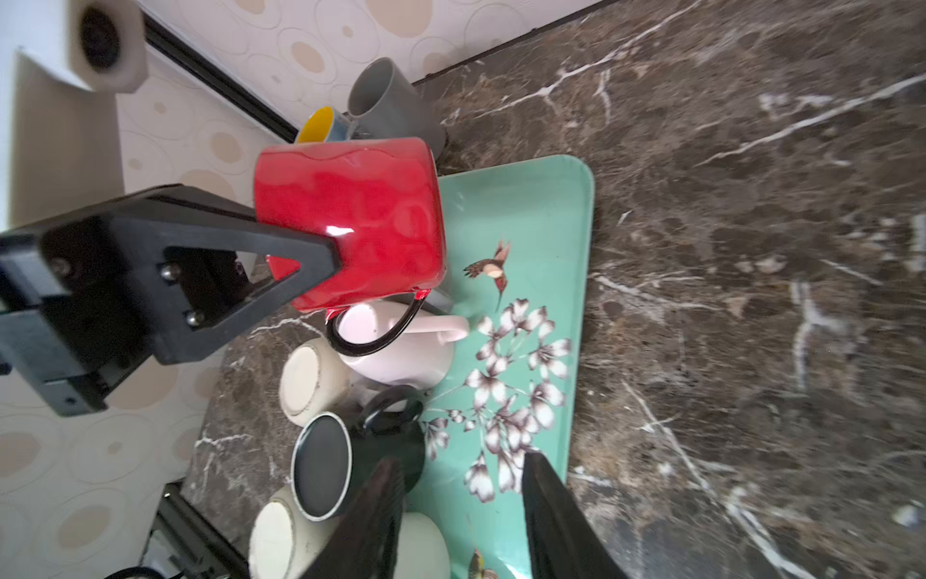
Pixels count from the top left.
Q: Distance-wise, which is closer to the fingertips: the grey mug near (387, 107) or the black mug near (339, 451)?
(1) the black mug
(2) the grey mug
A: 1
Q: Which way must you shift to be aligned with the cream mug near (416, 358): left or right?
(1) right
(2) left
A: 2
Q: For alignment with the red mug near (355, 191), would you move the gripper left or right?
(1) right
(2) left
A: 2
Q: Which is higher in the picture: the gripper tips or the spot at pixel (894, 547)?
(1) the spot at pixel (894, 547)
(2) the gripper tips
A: 2
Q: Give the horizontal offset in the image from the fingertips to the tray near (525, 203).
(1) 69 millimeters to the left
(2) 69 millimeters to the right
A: 2
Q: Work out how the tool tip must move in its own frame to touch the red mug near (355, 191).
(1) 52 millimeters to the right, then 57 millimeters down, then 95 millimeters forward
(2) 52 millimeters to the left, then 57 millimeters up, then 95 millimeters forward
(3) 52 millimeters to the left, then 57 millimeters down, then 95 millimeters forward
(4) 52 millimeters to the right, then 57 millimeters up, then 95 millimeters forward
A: 2
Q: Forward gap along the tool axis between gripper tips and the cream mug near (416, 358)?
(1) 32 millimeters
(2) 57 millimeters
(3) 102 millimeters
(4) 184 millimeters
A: 4
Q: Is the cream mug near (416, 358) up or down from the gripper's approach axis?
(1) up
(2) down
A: 2
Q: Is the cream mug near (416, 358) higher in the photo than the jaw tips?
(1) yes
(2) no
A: 1
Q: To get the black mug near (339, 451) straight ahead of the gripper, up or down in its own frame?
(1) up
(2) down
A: 2
